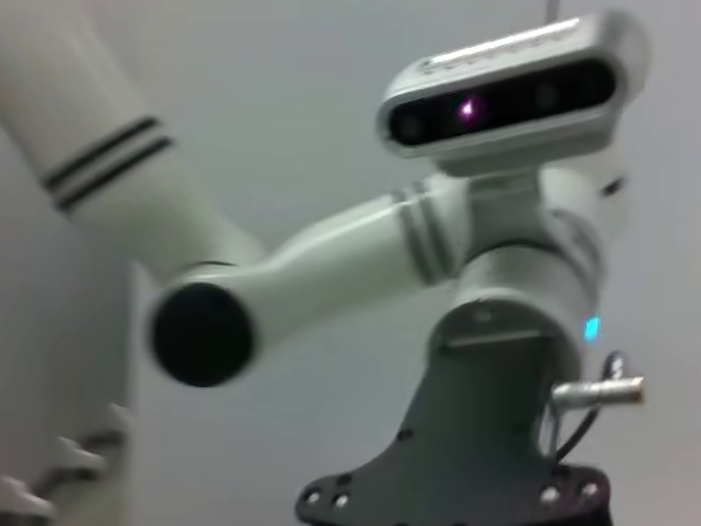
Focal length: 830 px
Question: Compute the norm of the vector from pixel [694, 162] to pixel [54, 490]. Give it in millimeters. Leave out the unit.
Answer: 2027

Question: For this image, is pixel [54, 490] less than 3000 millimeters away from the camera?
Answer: Yes

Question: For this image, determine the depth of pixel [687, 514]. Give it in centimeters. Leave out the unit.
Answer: 80.5

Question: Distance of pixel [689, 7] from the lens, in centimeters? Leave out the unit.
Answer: 73.9

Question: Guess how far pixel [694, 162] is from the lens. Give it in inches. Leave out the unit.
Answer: 29.7

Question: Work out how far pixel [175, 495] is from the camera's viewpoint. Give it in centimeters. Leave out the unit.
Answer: 92.0

